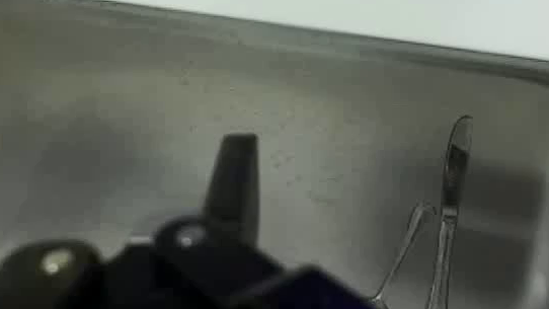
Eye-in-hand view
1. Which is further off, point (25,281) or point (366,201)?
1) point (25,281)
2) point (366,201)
2) point (366,201)
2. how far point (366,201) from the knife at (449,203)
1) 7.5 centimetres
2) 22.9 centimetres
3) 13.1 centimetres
1) 7.5 centimetres
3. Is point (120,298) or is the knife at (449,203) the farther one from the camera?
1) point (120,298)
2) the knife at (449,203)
2) the knife at (449,203)
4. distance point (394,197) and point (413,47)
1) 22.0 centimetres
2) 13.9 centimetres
1) 22.0 centimetres
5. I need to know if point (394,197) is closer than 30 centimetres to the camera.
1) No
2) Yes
1) No
